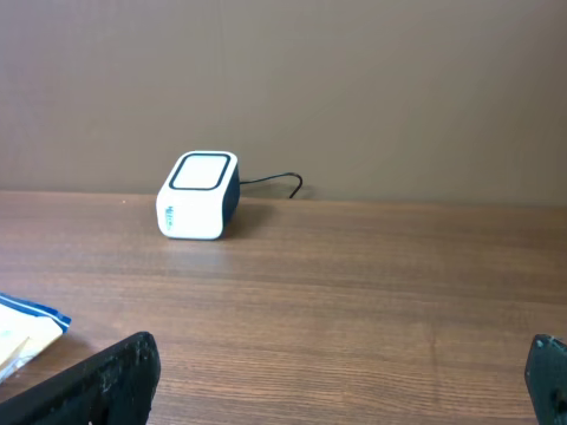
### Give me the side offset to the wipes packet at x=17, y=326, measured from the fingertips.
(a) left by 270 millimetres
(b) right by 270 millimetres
a

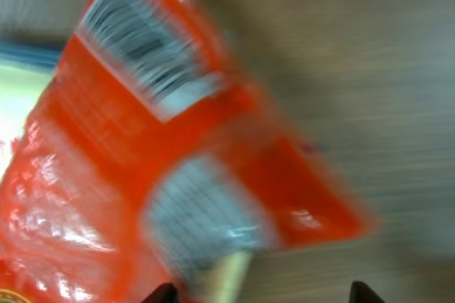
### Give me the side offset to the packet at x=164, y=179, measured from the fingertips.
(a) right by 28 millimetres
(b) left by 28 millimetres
b

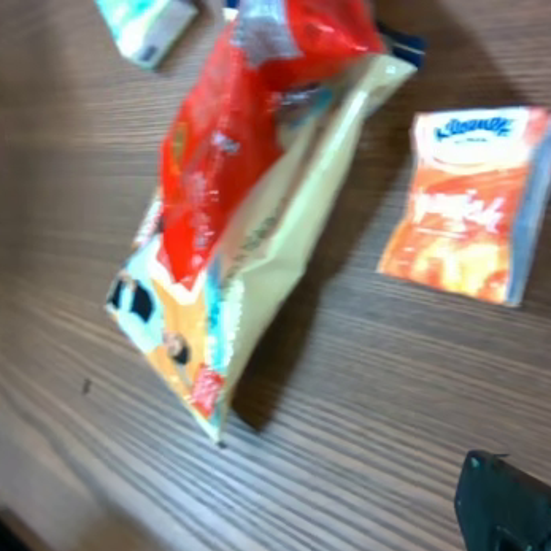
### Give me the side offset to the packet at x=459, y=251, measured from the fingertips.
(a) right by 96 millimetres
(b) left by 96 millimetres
a

